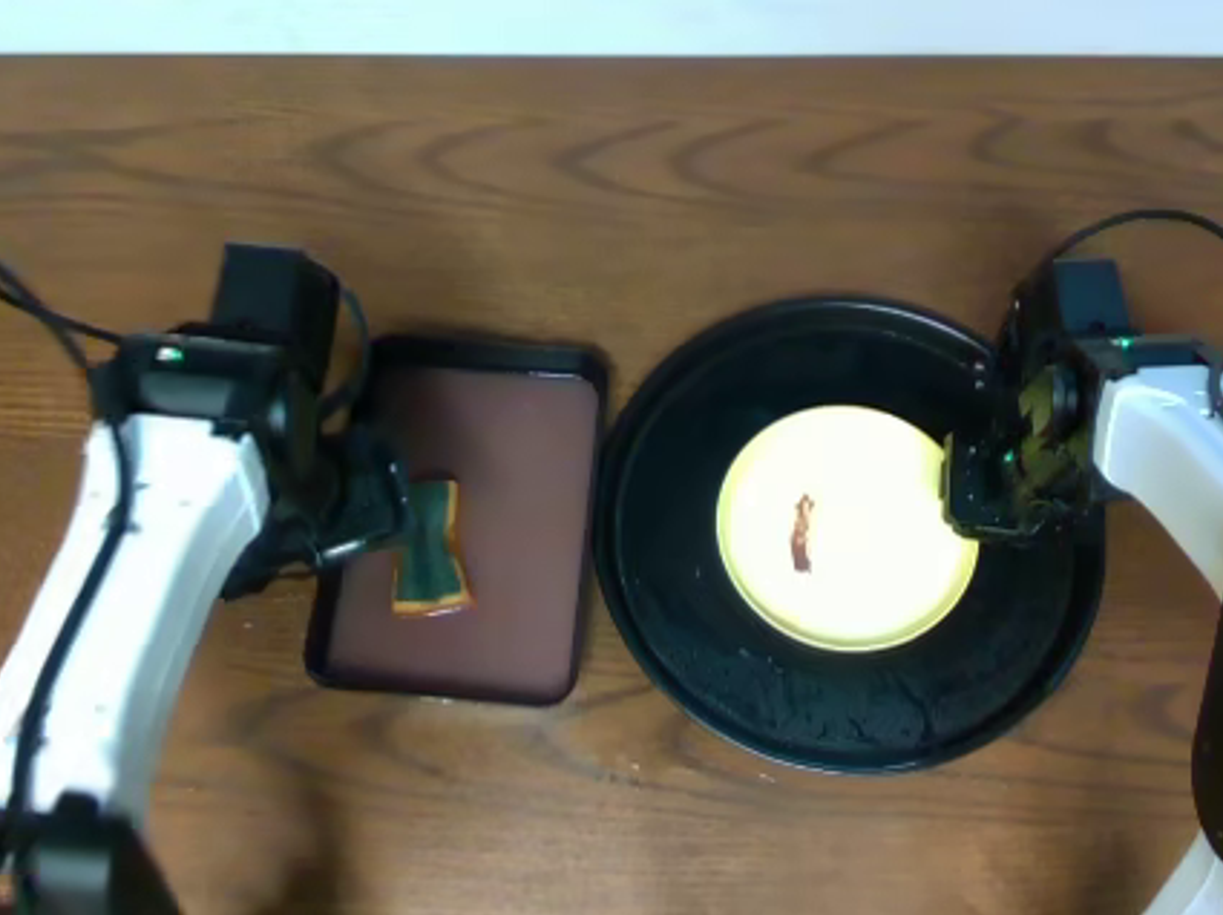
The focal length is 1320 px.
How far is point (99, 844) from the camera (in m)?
0.410
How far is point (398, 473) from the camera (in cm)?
75.6
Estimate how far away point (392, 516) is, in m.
0.728
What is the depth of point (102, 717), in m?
0.446
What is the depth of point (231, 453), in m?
0.530
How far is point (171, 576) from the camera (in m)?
0.492
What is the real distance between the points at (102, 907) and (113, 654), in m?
0.092
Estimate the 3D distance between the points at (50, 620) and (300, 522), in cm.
21.9
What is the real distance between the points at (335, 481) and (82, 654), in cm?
25.8
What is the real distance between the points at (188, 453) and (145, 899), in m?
0.177
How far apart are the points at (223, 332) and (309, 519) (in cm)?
11.2
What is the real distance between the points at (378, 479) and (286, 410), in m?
0.167
